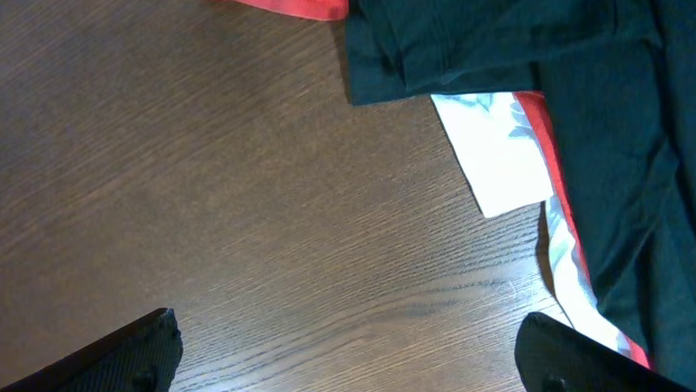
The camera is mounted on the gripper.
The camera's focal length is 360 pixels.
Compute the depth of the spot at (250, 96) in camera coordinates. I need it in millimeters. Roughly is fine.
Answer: 234 mm.
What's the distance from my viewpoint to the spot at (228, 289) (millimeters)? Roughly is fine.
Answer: That's 263 mm.
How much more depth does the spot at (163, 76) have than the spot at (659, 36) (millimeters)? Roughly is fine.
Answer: Looks like 57 mm.
